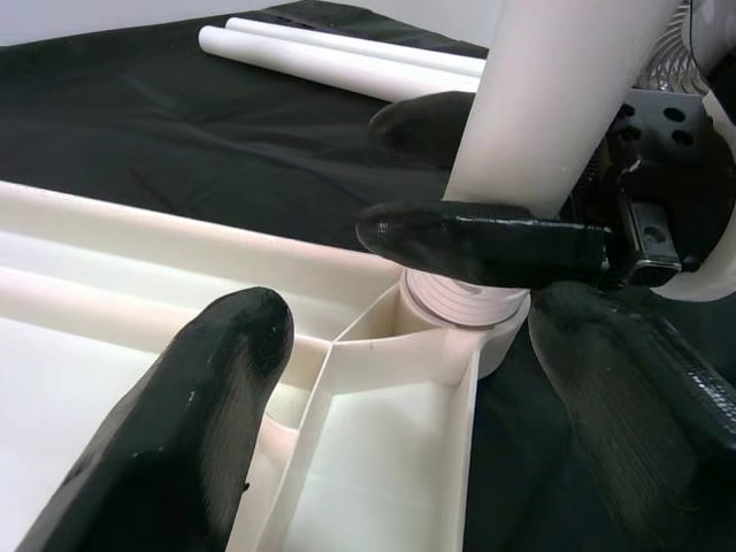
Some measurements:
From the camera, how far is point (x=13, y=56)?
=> 409 mm
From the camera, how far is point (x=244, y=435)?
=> 76 mm
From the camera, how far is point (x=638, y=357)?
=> 68 mm
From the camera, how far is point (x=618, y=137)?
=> 141 mm
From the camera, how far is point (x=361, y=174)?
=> 371 mm
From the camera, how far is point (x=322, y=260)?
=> 232 mm
